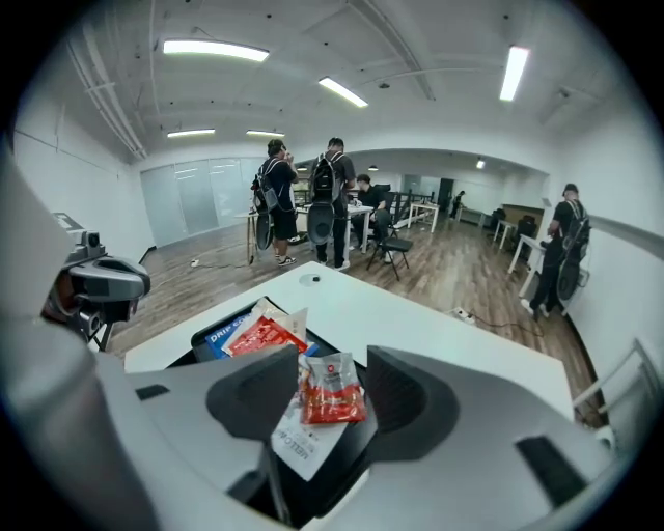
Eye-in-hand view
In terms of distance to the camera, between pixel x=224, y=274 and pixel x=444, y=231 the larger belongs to pixel x=444, y=231.
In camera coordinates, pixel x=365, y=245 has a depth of 2.42 m.
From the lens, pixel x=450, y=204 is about 4.47 m away.
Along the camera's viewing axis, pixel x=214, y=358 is 0.15 m out.
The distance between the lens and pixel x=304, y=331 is 0.16 m.
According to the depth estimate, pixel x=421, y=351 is 0.24 m from the camera.
